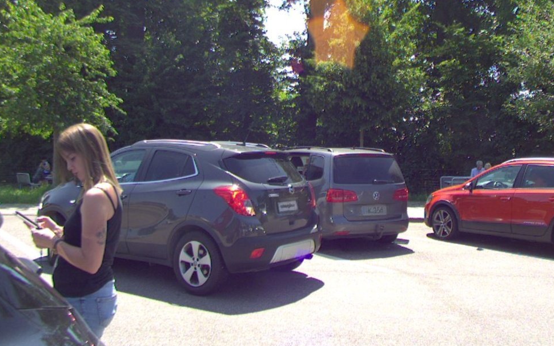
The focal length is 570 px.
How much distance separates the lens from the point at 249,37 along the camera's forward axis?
27.2 meters

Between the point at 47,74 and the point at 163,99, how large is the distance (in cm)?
797

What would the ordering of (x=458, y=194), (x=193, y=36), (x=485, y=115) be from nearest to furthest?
(x=458, y=194) → (x=485, y=115) → (x=193, y=36)

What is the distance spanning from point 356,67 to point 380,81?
91cm

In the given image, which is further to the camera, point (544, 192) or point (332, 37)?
point (332, 37)

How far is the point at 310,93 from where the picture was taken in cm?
1904

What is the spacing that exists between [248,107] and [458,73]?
32.8 feet

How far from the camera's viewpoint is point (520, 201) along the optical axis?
8951mm

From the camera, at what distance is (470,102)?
24067 mm

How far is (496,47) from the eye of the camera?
25.0 metres

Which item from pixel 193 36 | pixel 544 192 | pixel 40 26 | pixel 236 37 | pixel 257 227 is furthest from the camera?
pixel 193 36

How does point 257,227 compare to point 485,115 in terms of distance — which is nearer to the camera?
point 257,227

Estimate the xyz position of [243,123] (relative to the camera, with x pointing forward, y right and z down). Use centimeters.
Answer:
(2978, -176, -250)

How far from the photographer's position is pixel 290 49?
26540 millimetres

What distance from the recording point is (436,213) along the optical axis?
10.5 metres

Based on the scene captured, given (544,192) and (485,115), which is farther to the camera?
(485,115)

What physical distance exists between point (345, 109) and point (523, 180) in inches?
388

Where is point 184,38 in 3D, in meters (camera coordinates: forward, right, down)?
(30.35, -4.96, -6.92)

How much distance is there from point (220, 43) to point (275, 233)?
2399cm

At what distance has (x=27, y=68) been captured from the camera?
17642mm

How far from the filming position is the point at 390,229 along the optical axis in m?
8.99

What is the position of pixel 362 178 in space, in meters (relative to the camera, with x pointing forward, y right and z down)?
(9.29, 1.42, 0.08)

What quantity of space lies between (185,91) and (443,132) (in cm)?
1227
